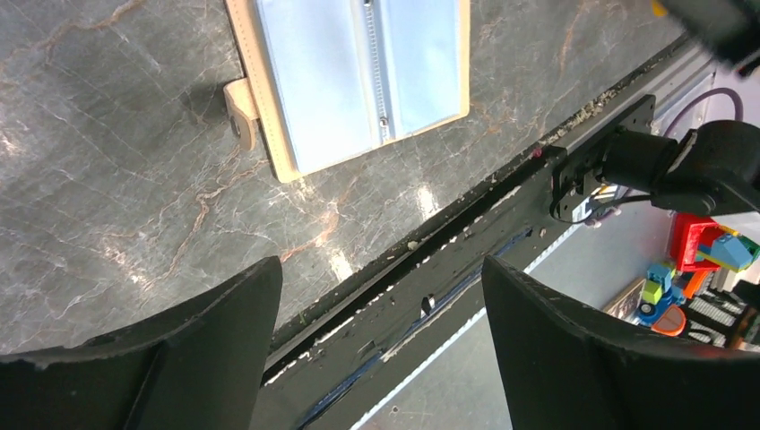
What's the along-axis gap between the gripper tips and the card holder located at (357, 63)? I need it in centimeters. around 13.5 cm
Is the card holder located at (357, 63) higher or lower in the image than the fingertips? higher
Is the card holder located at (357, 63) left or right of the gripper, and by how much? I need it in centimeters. 1.5 cm to the left
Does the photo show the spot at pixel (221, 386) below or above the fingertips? below
